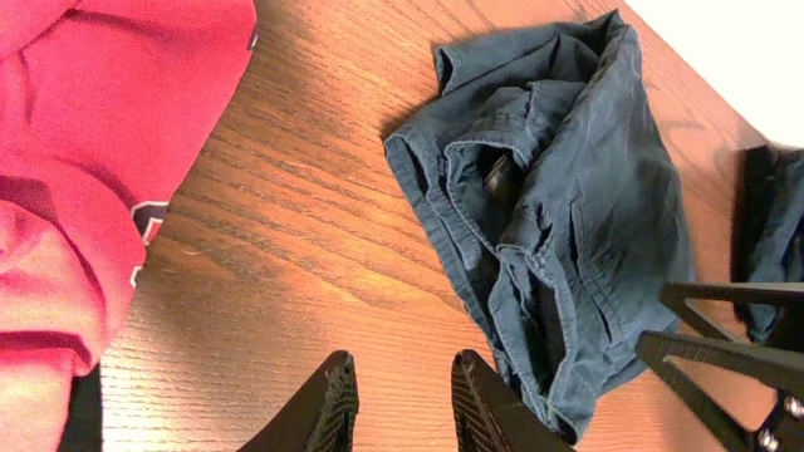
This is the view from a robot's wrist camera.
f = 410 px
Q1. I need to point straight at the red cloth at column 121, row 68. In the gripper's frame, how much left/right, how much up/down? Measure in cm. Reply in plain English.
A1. Move the gripper 11.8 cm to the left and 5.7 cm up.

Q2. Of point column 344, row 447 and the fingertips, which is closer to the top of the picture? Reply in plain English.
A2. The fingertips are nearer the top of the picture than point column 344, row 447.

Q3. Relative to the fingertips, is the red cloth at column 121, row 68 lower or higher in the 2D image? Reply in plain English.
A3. In the 2D image, the red cloth at column 121, row 68 appears higher than the fingertips.

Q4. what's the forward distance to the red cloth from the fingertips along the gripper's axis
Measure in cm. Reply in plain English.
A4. The red cloth is 11.0 cm ahead.

